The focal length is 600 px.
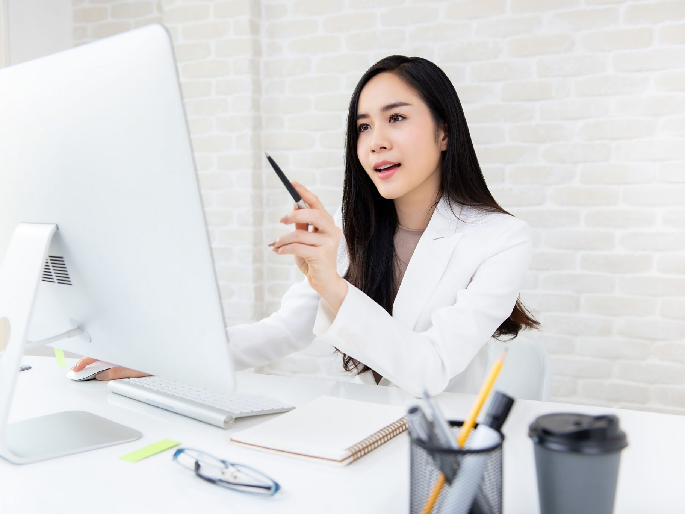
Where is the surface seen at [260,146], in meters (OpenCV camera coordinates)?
(-0.38, -0.52, 2.78)

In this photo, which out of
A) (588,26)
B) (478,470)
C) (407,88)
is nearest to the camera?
(478,470)

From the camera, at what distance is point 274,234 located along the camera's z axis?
110 inches

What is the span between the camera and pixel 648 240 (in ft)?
7.45

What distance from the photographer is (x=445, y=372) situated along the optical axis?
3.63 feet

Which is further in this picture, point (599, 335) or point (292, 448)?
point (599, 335)

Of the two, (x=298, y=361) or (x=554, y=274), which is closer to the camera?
(x=554, y=274)

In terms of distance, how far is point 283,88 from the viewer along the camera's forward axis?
2.75 meters

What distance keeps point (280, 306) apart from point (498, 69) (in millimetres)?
1403

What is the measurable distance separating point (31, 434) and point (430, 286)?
0.86 m

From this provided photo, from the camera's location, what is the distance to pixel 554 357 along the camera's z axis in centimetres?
240

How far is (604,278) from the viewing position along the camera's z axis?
7.64ft

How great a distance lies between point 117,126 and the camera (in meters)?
0.69

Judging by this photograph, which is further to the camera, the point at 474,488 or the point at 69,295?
the point at 69,295

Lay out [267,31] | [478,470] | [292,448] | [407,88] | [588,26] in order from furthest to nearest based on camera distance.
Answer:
1. [267,31]
2. [588,26]
3. [407,88]
4. [292,448]
5. [478,470]

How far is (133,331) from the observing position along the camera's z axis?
2.59 feet

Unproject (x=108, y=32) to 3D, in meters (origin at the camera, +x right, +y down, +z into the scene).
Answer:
(-1.22, -1.16, 3.07)

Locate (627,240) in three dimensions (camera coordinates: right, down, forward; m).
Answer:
(1.08, -0.06, 2.29)

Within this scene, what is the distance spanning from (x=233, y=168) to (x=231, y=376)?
2170 mm

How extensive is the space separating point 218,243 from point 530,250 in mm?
1767

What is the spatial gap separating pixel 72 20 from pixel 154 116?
116 inches

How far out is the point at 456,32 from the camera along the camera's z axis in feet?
8.04

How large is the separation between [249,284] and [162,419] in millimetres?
1839
